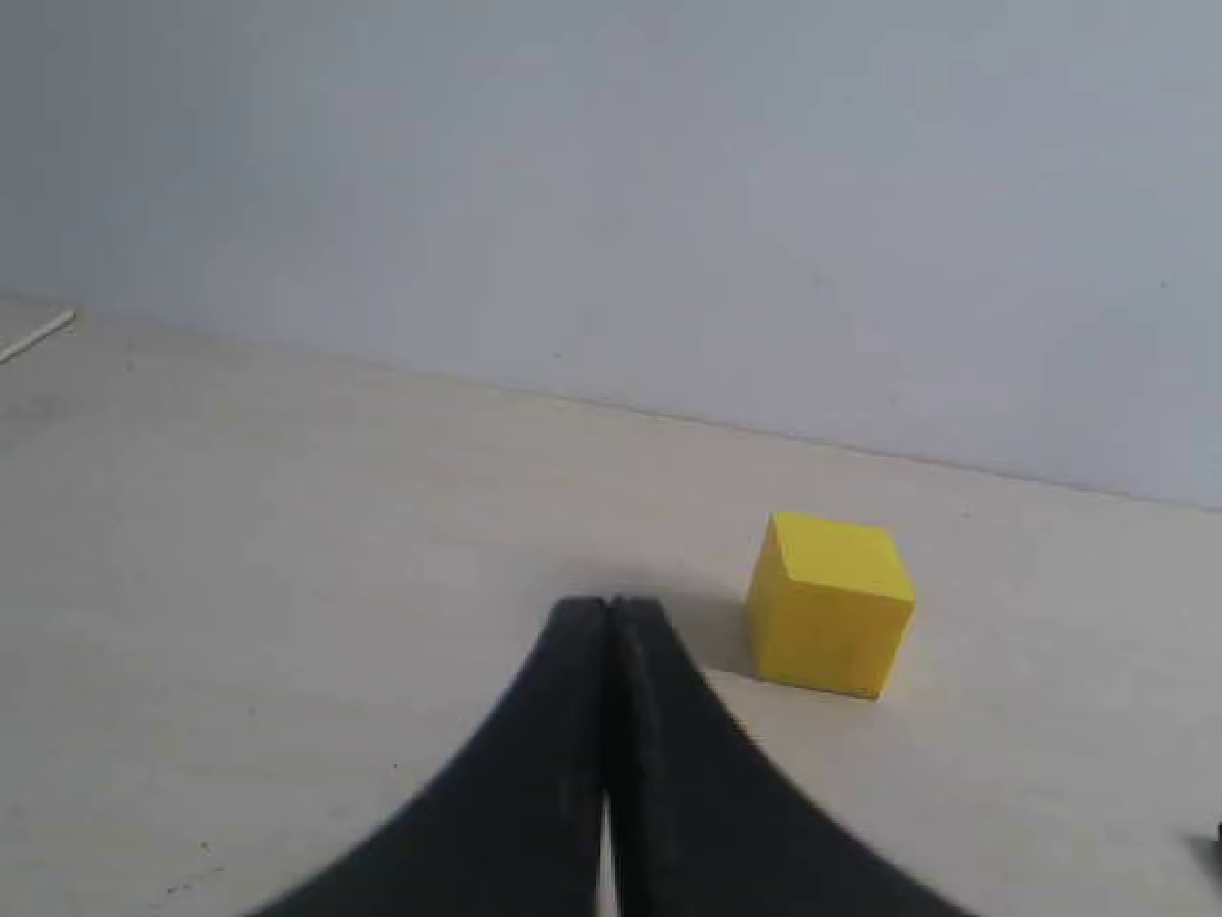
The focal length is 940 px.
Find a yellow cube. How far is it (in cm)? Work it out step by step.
Position in the image: (829, 600)
Edges: (815, 686), (844, 524)
Span in pixels = √((844 - 815)² + (686 - 524)²) = 165 px
Physical span ≈ 7.7 cm
Distance = focal length × physical span / span in pixels = 940 × 7.7 / 165 = 43.9 cm
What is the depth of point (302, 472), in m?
0.54
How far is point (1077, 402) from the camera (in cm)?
66.6
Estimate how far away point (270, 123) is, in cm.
60.2
